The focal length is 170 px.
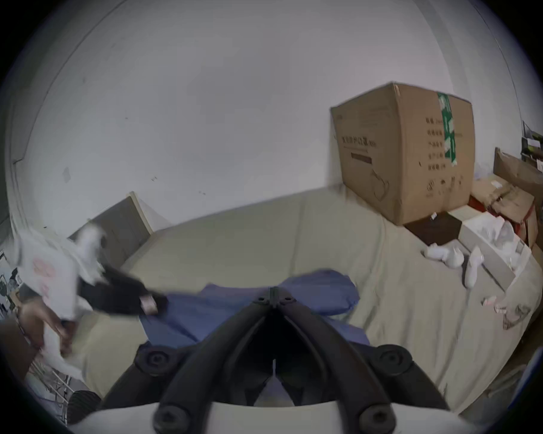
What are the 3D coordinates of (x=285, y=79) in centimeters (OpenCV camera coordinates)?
(8.2, -79.7, 77.1)

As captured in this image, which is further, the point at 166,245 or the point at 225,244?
the point at 166,245

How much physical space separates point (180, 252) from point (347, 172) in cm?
101.1

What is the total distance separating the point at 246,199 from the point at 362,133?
77.7 centimetres

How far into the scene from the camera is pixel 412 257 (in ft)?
1.183

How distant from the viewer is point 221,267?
55.3cm

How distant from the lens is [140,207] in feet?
3.594

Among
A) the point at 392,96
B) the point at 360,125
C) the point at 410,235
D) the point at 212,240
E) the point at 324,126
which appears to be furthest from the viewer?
the point at 324,126

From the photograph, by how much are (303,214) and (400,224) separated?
1.364 feet

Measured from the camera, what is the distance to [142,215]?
1.110m

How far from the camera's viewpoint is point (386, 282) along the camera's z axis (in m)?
0.330

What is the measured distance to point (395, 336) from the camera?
0.210 m

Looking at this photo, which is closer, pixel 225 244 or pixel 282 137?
pixel 225 244

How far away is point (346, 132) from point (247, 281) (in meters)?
0.842

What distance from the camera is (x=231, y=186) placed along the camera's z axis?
1.056 metres

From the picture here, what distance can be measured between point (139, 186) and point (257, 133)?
96.0 cm

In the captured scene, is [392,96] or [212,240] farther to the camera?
[212,240]

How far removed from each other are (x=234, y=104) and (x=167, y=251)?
909mm

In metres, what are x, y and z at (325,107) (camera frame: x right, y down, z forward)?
(0.321, -0.655, 0.843)

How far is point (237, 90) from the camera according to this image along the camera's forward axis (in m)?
0.798

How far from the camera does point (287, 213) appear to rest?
824mm

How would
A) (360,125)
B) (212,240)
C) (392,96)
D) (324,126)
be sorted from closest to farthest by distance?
1. (392,96)
2. (360,125)
3. (212,240)
4. (324,126)

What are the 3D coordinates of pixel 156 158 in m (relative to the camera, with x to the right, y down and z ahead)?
(-0.786, -0.404, 0.951)
